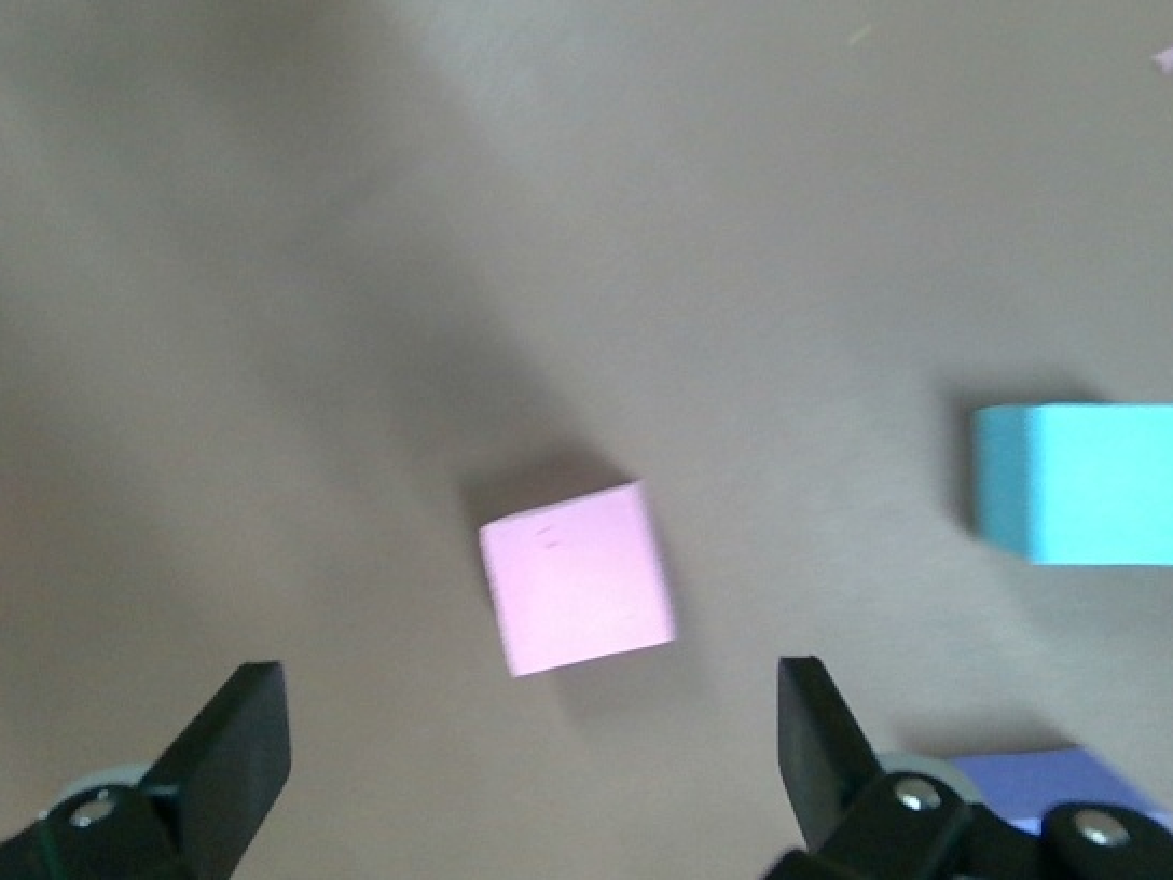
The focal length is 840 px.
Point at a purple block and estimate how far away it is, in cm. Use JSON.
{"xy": [1023, 784], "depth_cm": 32.4}
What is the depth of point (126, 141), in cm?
42.6
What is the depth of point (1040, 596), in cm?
35.8
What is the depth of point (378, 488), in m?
0.39
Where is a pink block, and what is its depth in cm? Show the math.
Pixel: (576, 579)
Opposite edges: (494, 600), (658, 561)
Apparent size = sqrt((658 - 494)**2 + (600 - 561)**2) = 169 px
True size ~ 6.5 cm
Distance = focal length * true size / apparent size = 840 * 6.5 / 169 = 32.3 cm
